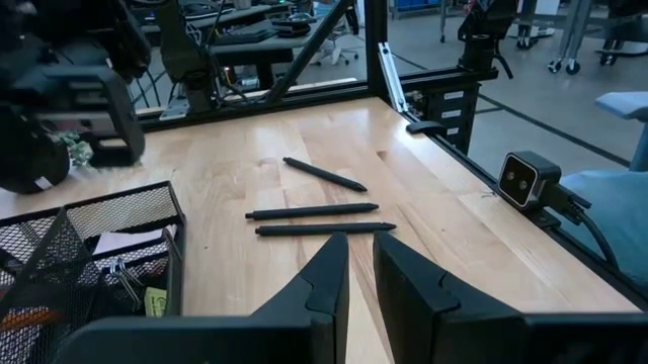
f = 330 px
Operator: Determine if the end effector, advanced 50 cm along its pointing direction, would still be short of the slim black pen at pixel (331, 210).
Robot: nope
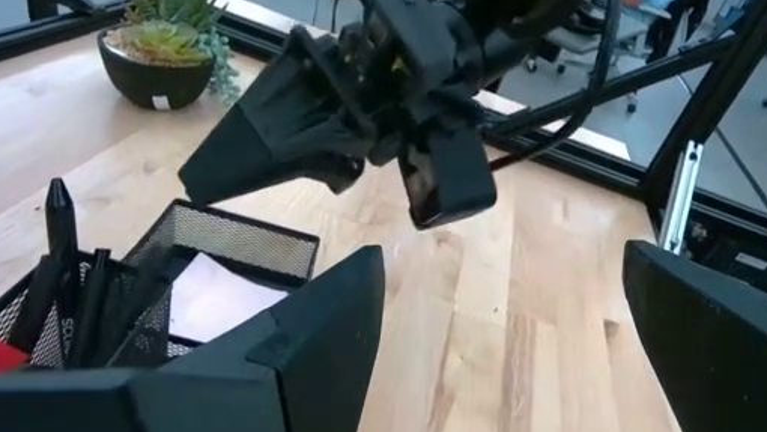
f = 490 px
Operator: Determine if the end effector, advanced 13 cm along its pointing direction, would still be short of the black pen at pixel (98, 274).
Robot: nope
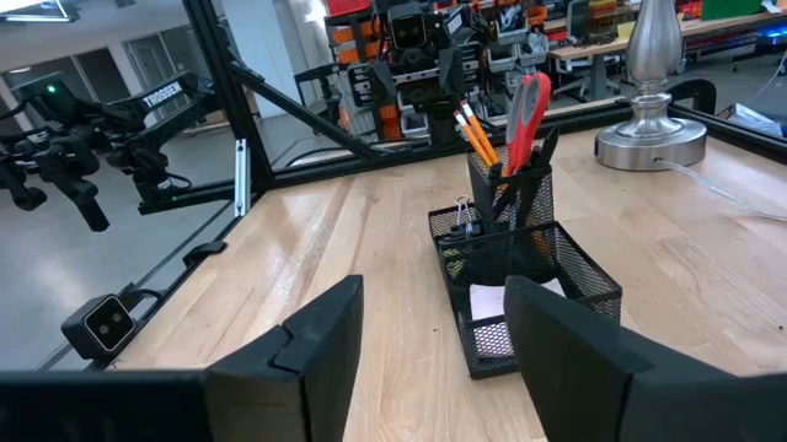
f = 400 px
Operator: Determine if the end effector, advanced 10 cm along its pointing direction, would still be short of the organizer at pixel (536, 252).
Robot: yep
